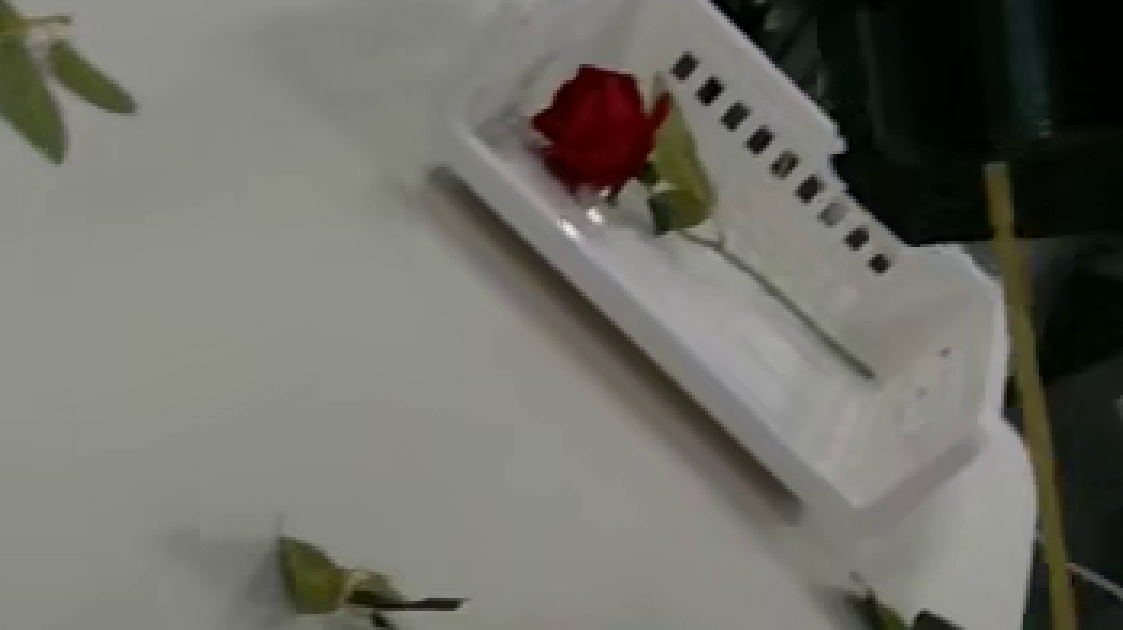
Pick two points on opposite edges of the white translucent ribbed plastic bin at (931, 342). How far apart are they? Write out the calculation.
True span ≈ 36.4 cm
Opposite edges: (503, 1), (960, 467)
Span in pixels = √((960 − 503)² + (467 − 1)²) = 653 px
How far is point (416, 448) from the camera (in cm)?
57.9
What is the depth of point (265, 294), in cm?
57.7
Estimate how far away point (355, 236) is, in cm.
65.0
